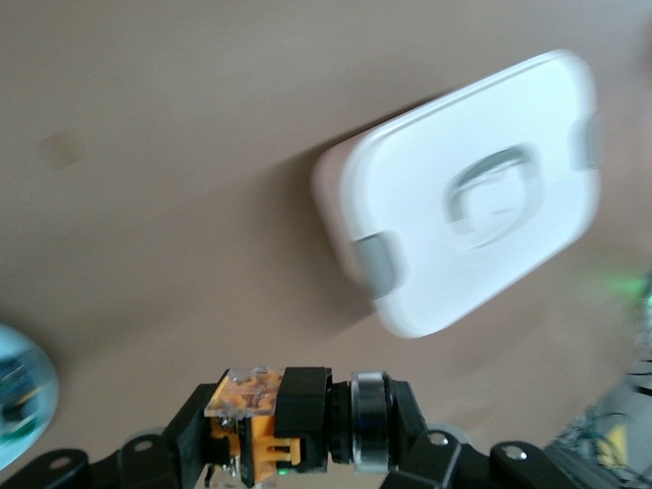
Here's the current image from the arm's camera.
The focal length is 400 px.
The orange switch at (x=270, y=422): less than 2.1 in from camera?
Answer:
no
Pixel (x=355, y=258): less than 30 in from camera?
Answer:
yes
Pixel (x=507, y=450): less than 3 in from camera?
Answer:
no
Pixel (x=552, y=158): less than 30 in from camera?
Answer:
yes
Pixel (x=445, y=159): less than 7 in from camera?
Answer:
no
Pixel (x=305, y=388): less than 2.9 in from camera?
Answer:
no
